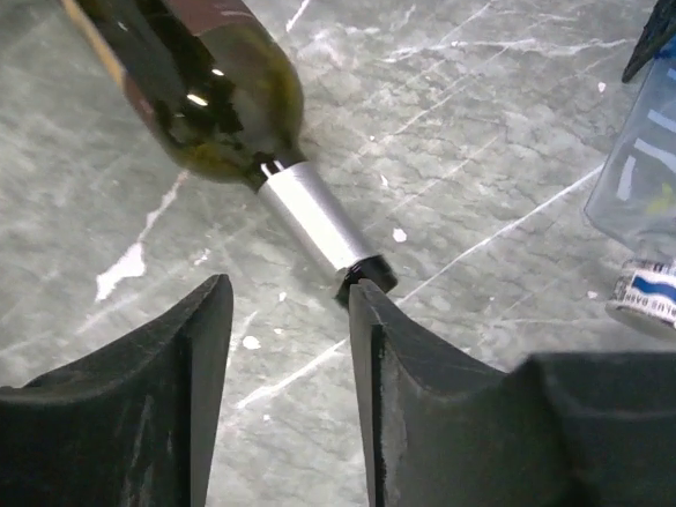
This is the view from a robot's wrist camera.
<question>If the arm picks up the cap at [663, 302] and sets it down on the wine bottle at [198, 65], is its sideways motion in the image rightward?</question>
<answer>No.</answer>
<question>With pixel x growing to the right, is the gripper's x-coordinate smaller or larger than the cap at [663, 302]'s in the camera image?</question>
<answer>Smaller.</answer>
<question>In standard image coordinates, where y grows downward, which of the cap at [663, 302] or the wine bottle at [198, 65] has the larger y value?</question>
<answer>The cap.</answer>
<question>With y growing downward, would a filter keeping objects whose y is greater than the y of the wine bottle at [198, 65] keep the cap at [663, 302]?</question>
<answer>Yes.</answer>
